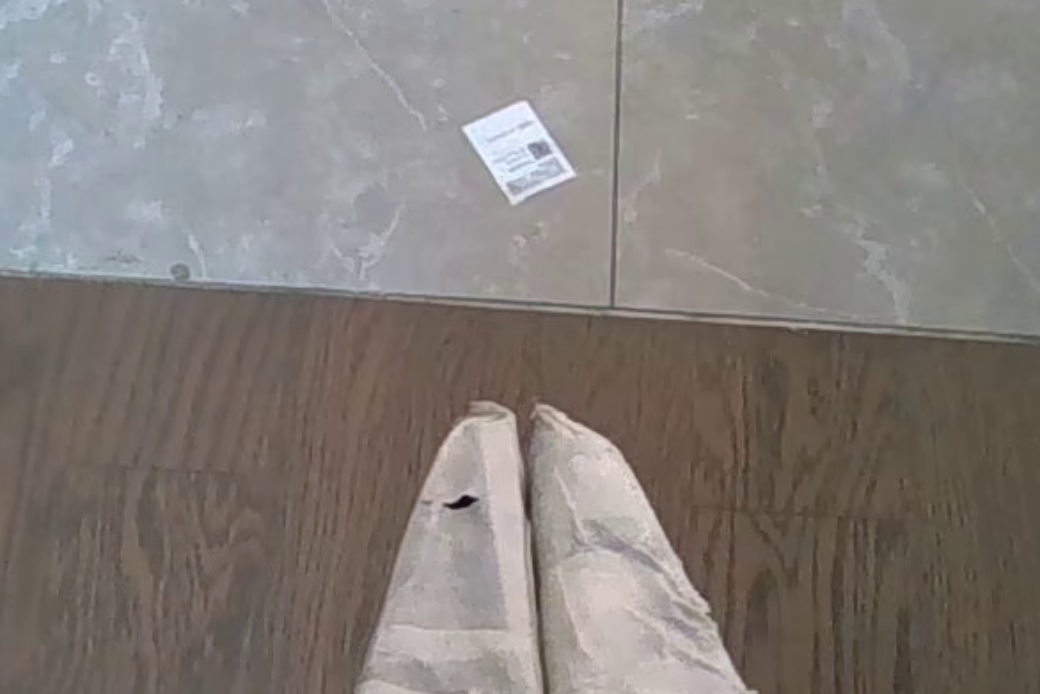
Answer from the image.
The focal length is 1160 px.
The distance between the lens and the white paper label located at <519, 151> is 80.3 centimeters.
